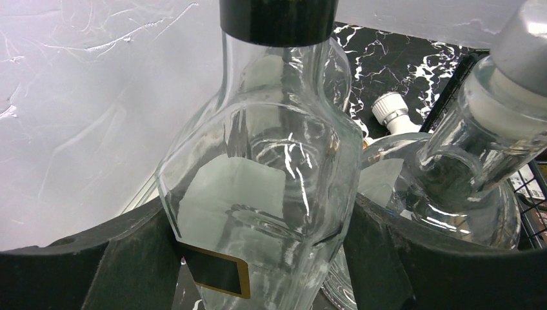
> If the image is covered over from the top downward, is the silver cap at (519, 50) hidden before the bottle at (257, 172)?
Yes
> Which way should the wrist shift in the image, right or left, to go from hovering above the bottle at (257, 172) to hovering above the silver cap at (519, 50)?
Right
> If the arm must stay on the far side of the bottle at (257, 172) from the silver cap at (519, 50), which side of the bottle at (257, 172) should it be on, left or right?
Left
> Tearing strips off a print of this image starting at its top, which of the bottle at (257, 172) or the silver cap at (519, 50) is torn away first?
The silver cap
